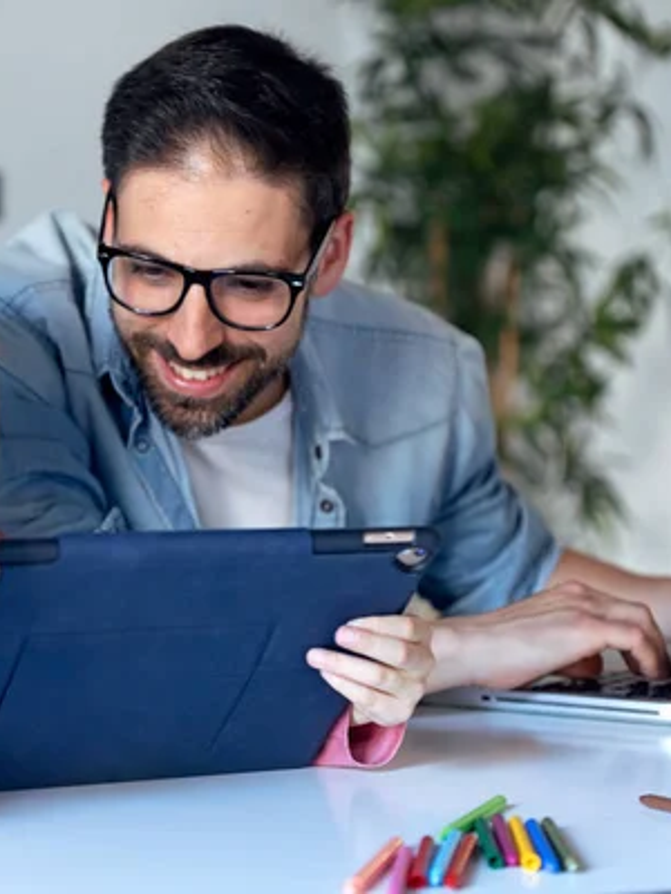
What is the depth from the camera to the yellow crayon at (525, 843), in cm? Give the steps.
Opposite edges: (516, 815), (532, 872)
Physical span across the line of sight: about 3.2 cm
Span in pixels = sqrt((532 - 516)^2 + (872 - 815)^2) = 59 px
Focal length: about 1690 px
Distance from the camera = focal length * physical span / span in pixels = 1690 * 3.2 / 59 = 91.7 cm
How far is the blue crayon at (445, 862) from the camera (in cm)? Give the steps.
Opposite edges: (455, 829), (430, 886)
Physical span across the line of sight: about 3.3 cm
Span in pixels = sqrt((455 - 430)^2 + (886 - 829)^2) = 62 px
Distance from the camera = focal length * physical span / span in pixels = 1690 * 3.3 / 62 = 90.0 cm
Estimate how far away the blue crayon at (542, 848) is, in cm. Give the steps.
Opposite edges: (534, 818), (554, 872)
Physical span across the line of sight: about 3.1 cm
Span in pixels = sqrt((554 - 534)^2 + (872 - 818)^2) = 58 px
Distance from the camera = focal length * physical span / span in pixels = 1690 * 3.1 / 58 = 90.3 cm
